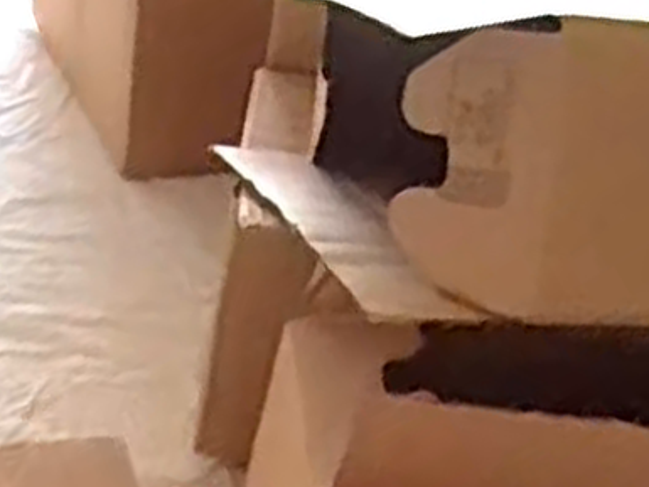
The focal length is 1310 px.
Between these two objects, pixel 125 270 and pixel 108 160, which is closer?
pixel 125 270

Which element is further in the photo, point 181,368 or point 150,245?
point 150,245

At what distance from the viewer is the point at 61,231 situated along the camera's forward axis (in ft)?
2.663

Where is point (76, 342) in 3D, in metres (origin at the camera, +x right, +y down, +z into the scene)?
(-0.140, 0.056, 0.736)

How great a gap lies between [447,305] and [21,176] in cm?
45.8

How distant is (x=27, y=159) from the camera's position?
2.833 ft

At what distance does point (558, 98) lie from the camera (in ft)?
1.483

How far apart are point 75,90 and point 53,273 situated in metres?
0.222

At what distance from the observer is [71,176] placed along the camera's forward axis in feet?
2.808

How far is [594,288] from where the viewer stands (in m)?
0.463

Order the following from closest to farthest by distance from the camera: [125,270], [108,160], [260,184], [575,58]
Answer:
[575,58] → [260,184] → [125,270] → [108,160]

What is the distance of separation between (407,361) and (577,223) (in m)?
0.104

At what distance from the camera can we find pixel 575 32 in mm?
450

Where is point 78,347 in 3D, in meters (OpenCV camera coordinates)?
(-0.138, 0.059, 0.732)

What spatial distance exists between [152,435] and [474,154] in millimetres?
298

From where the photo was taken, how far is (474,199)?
462 millimetres

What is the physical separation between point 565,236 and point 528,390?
98 mm

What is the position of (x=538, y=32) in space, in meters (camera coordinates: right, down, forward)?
(0.072, -0.072, 0.451)

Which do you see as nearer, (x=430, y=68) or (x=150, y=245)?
(x=430, y=68)

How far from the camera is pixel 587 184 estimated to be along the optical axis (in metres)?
0.459

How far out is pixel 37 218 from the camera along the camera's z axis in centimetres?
81.8

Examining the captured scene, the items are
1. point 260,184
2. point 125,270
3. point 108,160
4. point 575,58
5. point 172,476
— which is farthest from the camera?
point 108,160
